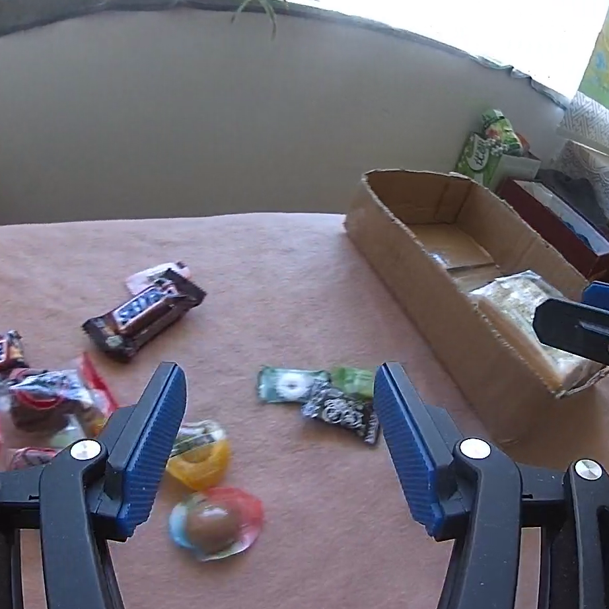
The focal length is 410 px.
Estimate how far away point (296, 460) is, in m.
0.21
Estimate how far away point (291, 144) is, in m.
0.78
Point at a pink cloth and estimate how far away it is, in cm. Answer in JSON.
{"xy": [333, 596], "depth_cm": 14.7}
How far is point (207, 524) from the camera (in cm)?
16.4
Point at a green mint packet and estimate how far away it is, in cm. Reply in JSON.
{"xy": [279, 385], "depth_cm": 24.3}
